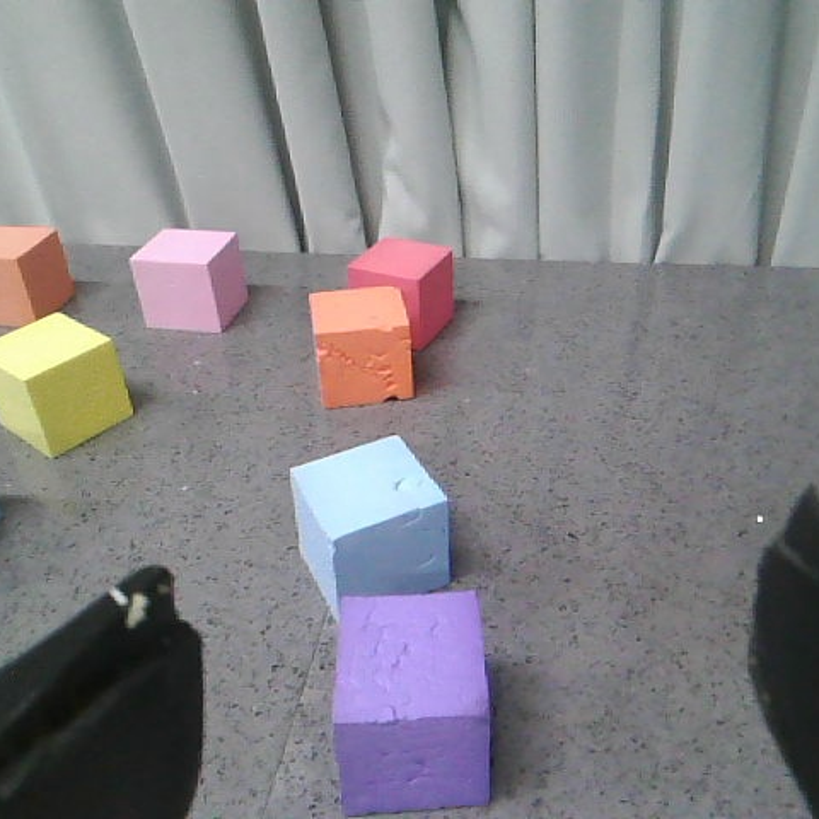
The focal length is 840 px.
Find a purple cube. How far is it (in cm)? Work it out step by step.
Pixel: (410, 703)
Opposite edges: (332, 707), (489, 698)
Span in the image = √((489 − 332)² + (707 − 698)²) = 157 px
Real span ≈ 5.8 cm
Distance = focal length × real span / span in the image = 840 × 5.8 / 157 = 31.0 cm
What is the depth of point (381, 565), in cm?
40.9
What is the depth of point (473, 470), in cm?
51.9
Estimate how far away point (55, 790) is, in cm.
8.1
